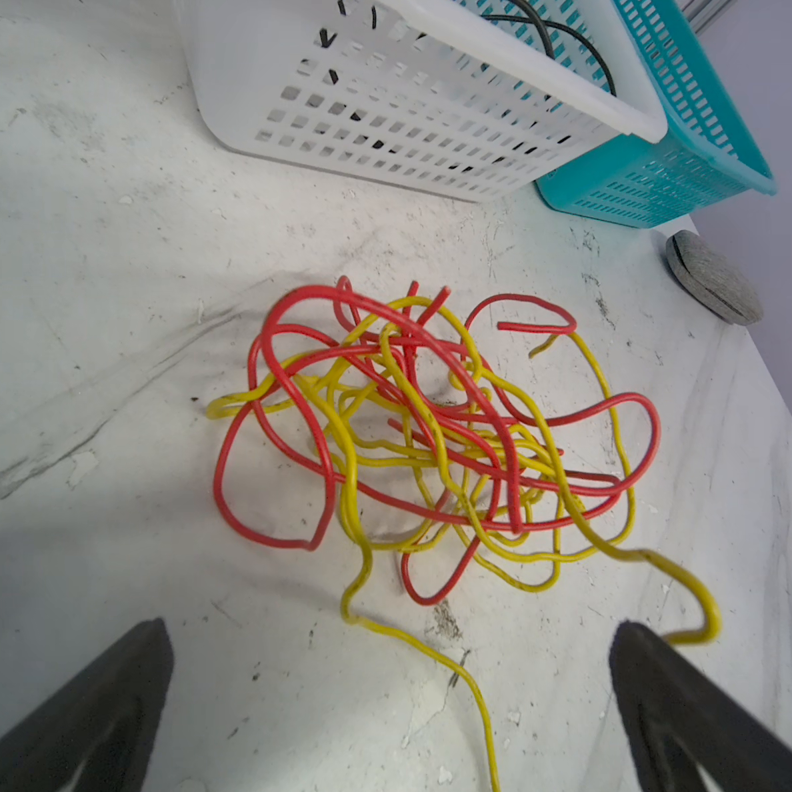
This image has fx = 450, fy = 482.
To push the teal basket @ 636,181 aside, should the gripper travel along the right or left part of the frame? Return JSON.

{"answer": "right"}

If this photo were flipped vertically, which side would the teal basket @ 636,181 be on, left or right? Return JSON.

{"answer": "right"}

